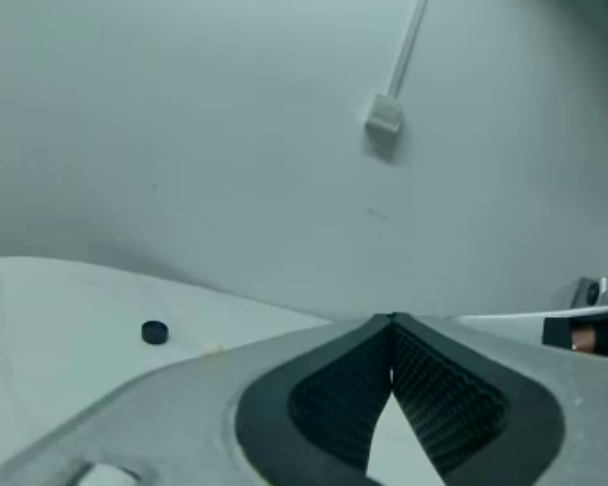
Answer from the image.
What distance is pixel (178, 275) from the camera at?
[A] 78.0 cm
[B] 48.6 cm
A
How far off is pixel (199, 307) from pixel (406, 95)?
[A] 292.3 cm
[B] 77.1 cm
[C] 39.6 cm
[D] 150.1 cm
B
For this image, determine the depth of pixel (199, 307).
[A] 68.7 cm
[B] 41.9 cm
A
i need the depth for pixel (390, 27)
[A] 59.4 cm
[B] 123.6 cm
A
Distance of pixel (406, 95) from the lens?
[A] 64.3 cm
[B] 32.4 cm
A
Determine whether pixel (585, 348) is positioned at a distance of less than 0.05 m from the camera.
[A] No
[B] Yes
A
